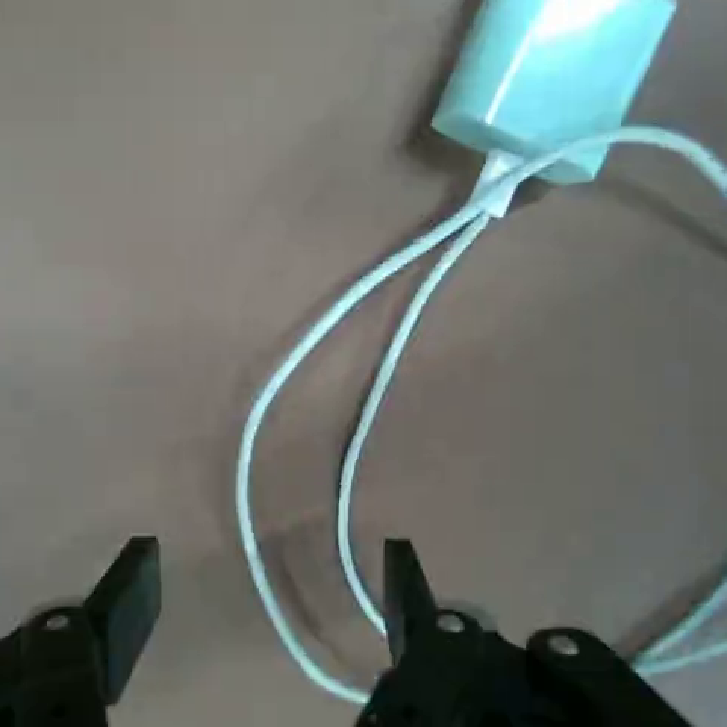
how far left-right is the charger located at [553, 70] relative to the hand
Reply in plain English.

To line the gripper up with the charger located at [553, 70], it needs to move 6.8 centimeters to the right.

